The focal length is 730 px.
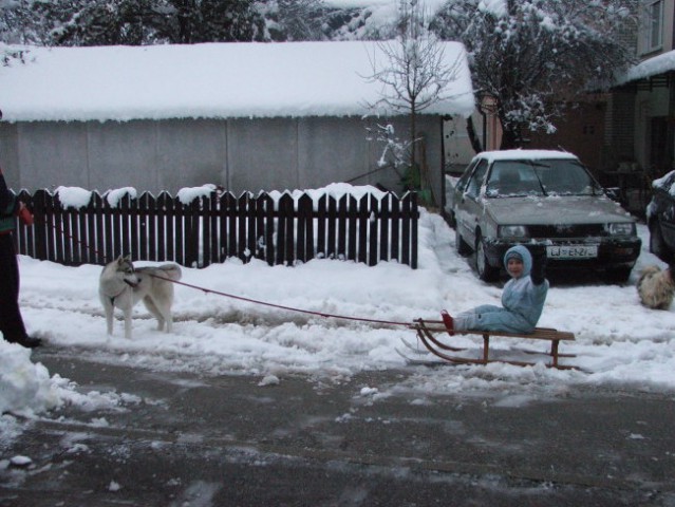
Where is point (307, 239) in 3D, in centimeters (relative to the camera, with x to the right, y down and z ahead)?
(-41, -20, 1004)

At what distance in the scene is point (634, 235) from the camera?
31.0 feet

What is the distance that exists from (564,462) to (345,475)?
53.2 inches

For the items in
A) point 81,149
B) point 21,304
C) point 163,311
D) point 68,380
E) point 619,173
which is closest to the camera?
point 68,380

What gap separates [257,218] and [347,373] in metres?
4.39

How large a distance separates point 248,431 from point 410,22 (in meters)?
12.9

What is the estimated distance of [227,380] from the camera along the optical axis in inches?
237

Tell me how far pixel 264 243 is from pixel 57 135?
833 cm

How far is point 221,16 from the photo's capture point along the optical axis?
81.8 feet

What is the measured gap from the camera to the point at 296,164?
618 inches

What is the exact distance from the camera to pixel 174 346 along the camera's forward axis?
274 inches

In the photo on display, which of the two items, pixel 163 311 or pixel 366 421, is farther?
pixel 163 311

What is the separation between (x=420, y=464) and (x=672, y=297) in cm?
521

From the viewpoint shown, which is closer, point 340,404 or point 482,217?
point 340,404

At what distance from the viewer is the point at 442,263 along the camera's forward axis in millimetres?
11469

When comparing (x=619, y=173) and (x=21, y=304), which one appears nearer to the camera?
(x=21, y=304)

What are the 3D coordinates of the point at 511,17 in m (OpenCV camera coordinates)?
(4.77, -6.46, 19.88)

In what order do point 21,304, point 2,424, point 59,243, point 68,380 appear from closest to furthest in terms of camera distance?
point 2,424
point 68,380
point 21,304
point 59,243

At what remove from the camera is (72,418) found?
17.0 feet

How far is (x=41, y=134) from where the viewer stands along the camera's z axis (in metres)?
16.2

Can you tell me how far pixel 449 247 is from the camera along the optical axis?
13.0m

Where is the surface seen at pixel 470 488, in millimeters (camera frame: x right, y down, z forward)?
(750, 1324, 4094)

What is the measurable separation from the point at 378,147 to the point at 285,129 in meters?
2.03
